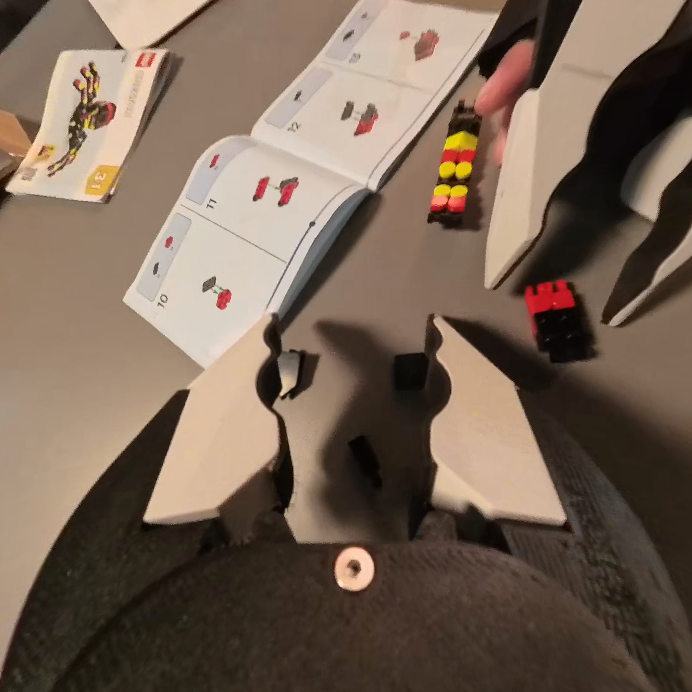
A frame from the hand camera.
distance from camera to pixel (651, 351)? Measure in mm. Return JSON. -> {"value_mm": 126}
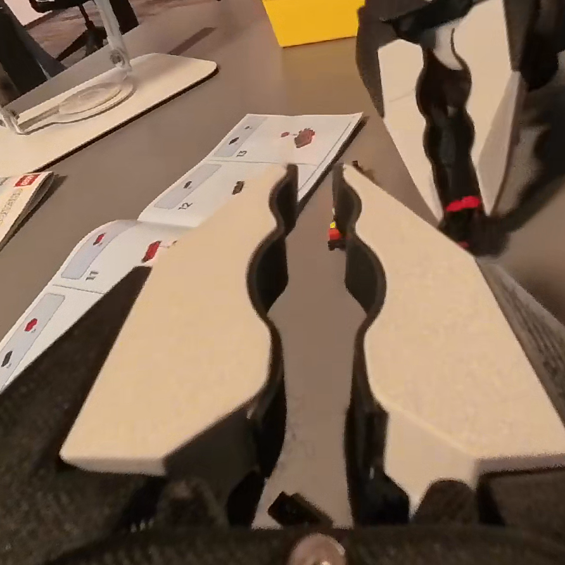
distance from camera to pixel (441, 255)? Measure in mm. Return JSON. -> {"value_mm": 97}
